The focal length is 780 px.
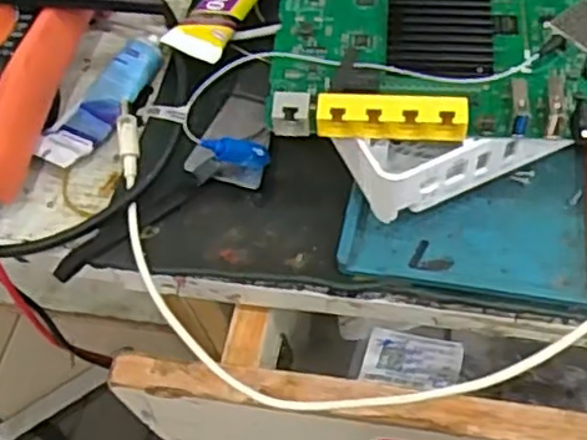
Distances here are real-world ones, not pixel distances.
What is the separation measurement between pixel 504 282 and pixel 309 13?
140mm

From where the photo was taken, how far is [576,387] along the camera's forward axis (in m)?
0.38

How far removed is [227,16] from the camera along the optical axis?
378mm

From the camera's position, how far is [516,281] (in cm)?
31.2

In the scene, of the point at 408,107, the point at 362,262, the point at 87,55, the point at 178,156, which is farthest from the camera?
the point at 87,55

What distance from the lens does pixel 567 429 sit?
0.31 m

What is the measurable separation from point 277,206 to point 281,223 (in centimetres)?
1.1

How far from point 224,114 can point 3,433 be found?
18.80 inches

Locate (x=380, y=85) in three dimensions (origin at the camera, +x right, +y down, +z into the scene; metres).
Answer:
(0.035, -0.054, 0.309)

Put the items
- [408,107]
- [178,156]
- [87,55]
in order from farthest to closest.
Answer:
[87,55]
[178,156]
[408,107]

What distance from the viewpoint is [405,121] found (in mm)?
289

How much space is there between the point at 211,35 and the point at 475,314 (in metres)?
0.18

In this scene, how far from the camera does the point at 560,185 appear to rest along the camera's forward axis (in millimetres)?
331

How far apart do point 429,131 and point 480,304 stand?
77mm

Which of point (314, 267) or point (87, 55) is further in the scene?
point (87, 55)

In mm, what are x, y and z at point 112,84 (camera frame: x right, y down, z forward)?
(-90, -68, 394)

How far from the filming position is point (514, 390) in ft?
1.27

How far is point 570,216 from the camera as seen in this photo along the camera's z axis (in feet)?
1.06

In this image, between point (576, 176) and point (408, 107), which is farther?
point (576, 176)

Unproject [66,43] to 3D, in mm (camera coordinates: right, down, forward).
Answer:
(-108, -85, 378)

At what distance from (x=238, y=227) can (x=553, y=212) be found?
136 millimetres

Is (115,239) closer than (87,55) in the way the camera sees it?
Yes

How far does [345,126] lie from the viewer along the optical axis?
11.58 inches
